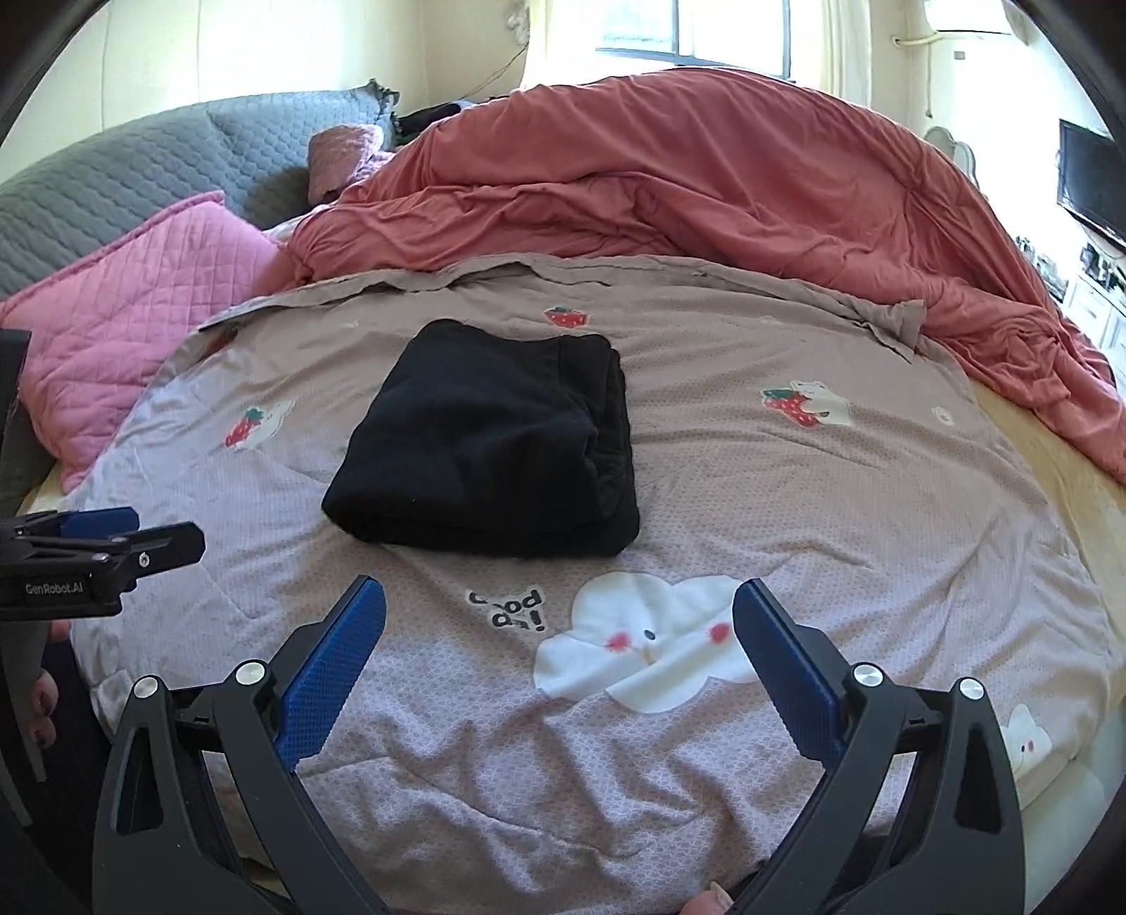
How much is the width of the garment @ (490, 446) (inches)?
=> 7.9
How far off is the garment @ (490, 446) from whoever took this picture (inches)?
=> 10.4
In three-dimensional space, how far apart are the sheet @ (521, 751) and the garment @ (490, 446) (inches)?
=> 6.9
